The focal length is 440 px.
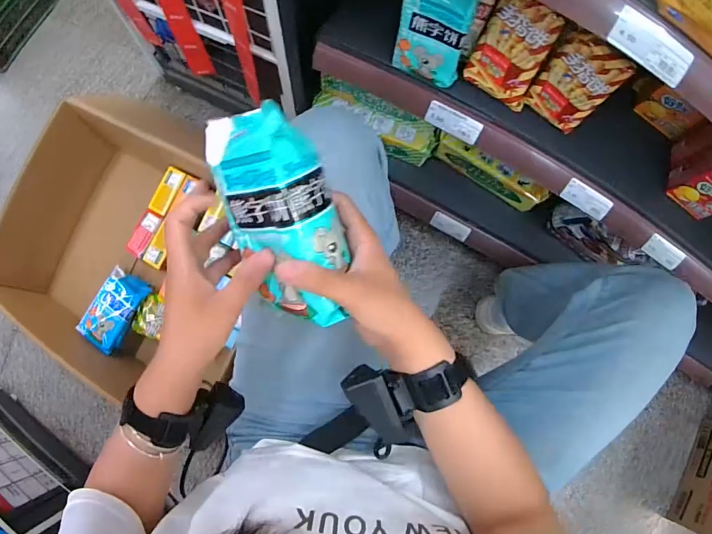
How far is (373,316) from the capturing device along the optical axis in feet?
1.045

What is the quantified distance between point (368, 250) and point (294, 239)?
6.3cm

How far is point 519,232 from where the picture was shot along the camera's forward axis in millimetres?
811

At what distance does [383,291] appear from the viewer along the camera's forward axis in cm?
32.5

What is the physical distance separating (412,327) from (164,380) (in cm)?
19.4

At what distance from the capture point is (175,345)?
30.6 centimetres

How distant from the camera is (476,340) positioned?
3.089ft

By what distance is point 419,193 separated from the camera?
85.5 cm

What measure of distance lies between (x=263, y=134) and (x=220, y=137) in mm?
65

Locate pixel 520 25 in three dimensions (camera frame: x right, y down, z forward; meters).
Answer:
(0.205, -0.290, 0.446)

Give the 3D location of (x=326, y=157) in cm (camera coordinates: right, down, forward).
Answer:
(-2.9, -10.9, 42.5)

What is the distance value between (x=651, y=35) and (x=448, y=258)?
70.1 centimetres

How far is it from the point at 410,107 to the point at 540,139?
0.633 feet

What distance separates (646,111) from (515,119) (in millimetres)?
246

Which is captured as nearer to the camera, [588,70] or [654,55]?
[654,55]

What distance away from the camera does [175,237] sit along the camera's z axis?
0.308 metres

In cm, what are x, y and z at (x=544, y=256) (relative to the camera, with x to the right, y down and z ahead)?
(37.4, -1.6, 80.7)

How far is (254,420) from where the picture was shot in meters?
0.467

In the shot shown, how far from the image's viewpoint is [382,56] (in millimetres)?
546
